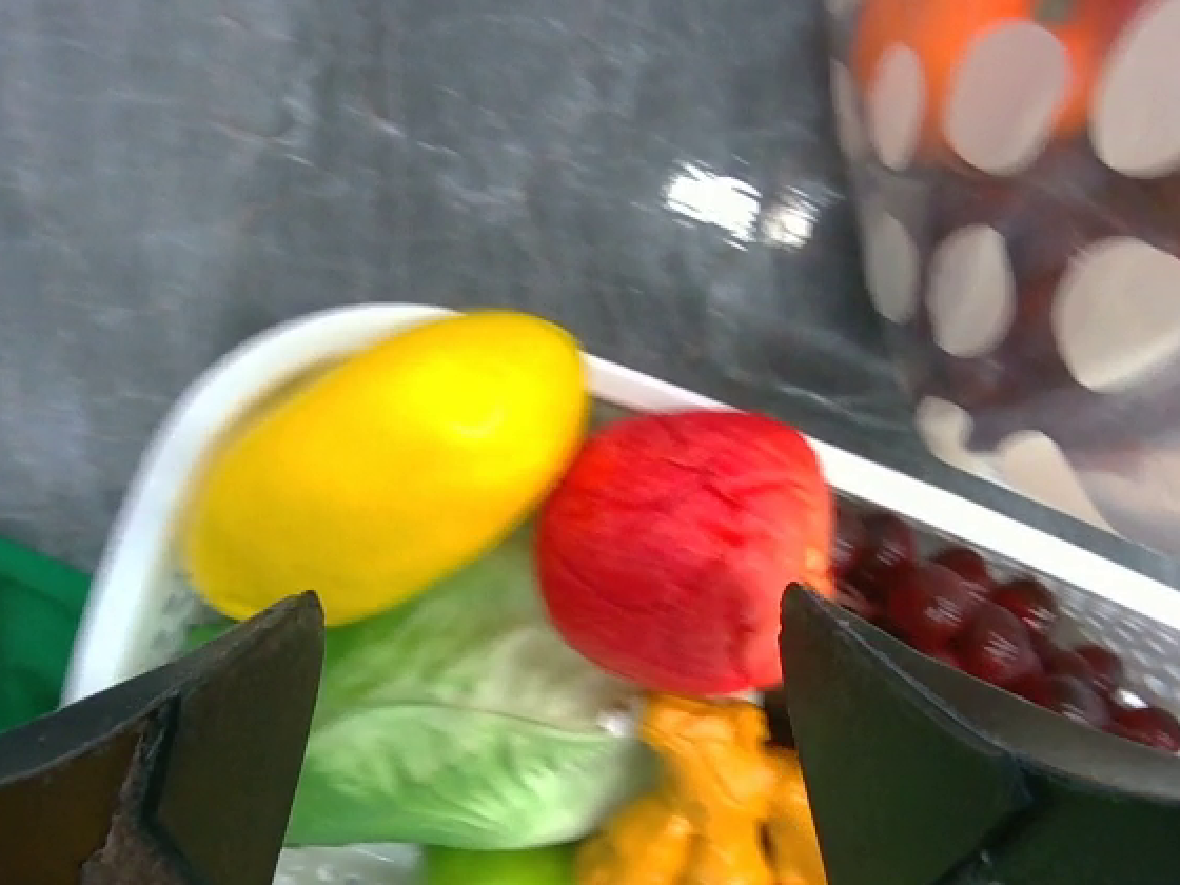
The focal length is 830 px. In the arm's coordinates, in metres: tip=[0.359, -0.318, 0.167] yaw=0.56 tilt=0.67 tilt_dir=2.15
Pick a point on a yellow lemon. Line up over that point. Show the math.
Yellow lemon: pixel (392, 464)
Where the gripper would land: (551, 568)
Gap right in the image ≈ -0.032 m
Gap up in the image ≈ 0.024 m
Image right, in the arm's axes = (cos(yaw), sin(yaw)) = (cos(0.56), sin(0.56)) = (0.847, 0.531)
Image up, in the arm's axes = (-sin(yaw), cos(yaw)) = (-0.531, 0.847)
Move = gap right × image right + gap up × image up = -0.032 × (0.847, 0.531) + 0.024 × (-0.531, 0.847) = (-0.040, 0.003) m
Target = tip + move = (0.359, -0.318) + (-0.040, 0.003) = (0.319, -0.315) m
Distance to move = √((-0.040)² + 0.003²) = 0.040 m
Lined up before moving (within 0.02 m)? 0.040 ≥ 0.02, so no
